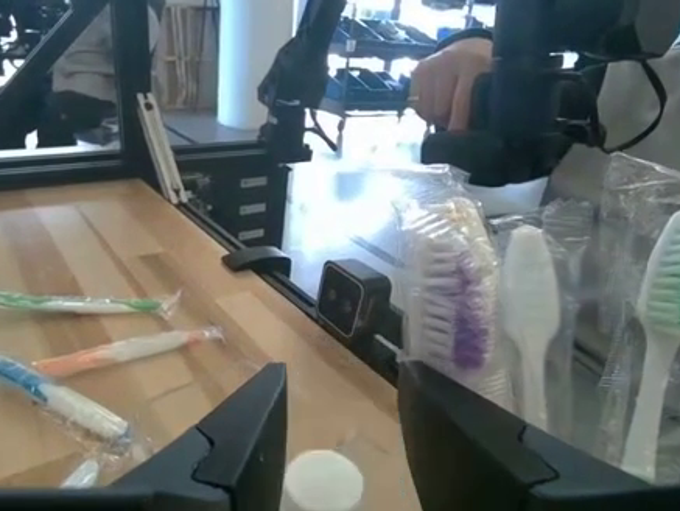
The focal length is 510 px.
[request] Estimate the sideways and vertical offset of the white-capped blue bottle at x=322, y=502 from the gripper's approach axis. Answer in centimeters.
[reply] Shift 0.4 centimeters to the left and 4.7 centimeters down.
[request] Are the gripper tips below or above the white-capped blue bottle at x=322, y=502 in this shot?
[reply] In the shot, the gripper tips are above the white-capped blue bottle at x=322, y=502.
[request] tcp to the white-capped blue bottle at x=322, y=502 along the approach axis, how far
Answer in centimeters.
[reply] 1.2 centimeters in the pointing direction.
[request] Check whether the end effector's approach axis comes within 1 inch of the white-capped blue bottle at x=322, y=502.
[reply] Nope.
